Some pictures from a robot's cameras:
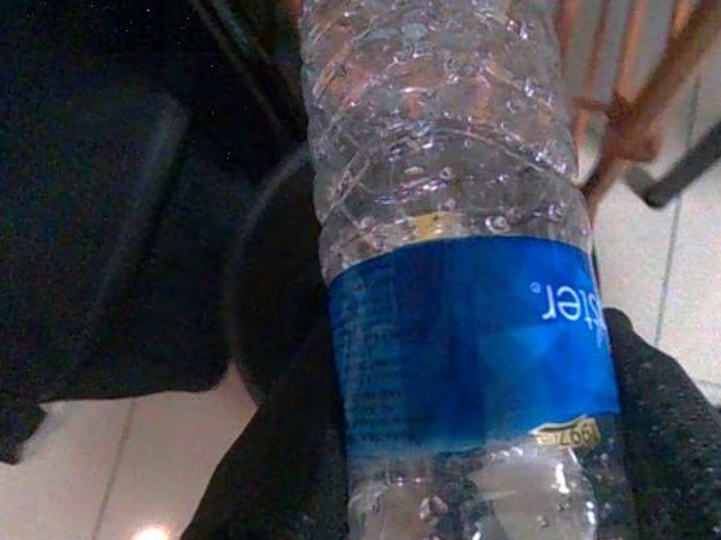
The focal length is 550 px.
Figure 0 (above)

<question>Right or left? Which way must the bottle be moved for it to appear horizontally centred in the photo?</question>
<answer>left</answer>
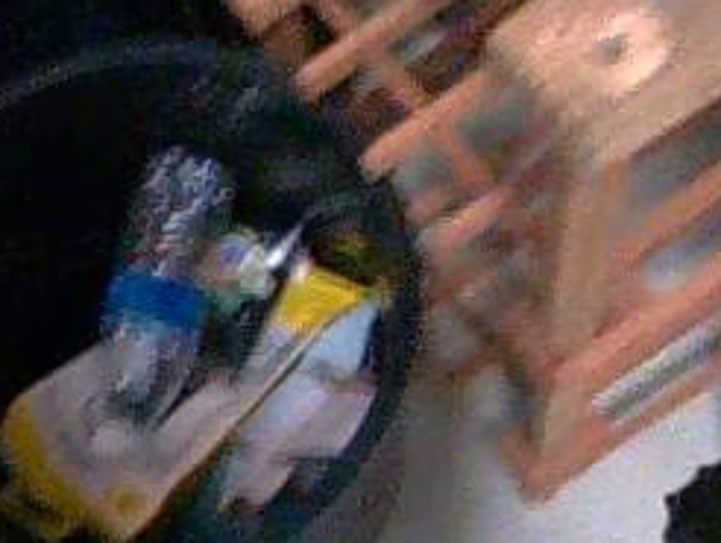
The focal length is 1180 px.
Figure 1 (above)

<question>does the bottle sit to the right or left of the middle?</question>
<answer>left</answer>
